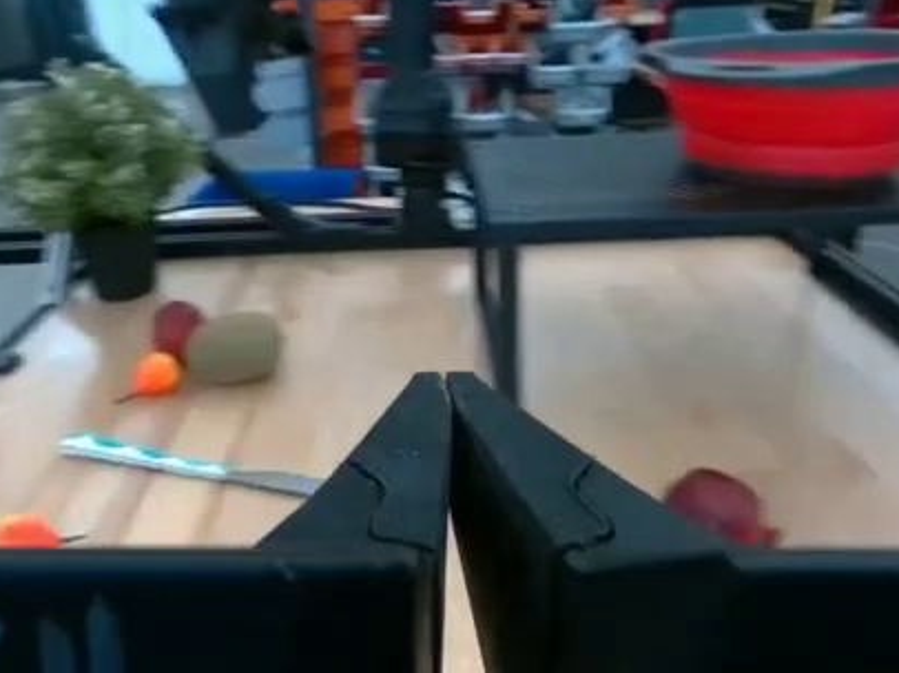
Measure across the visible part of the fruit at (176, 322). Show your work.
Actual span: about 4.4 cm
Endpoints: (161, 351), (187, 302)
Span in the image = sqrt((187 - 161)^2 + (351 - 302)^2) = 55 px
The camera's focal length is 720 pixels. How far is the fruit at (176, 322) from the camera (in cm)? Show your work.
Depth = focal length * actual span / span in the image = 720 * 4.4 / 55 = 57.6 cm
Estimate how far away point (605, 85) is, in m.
2.36
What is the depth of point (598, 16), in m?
2.33
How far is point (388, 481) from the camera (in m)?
0.07
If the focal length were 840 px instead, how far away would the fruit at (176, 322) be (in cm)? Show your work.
Depth = focal length * actual span / span in the image = 840 * 4.4 / 55 = 67.2 cm
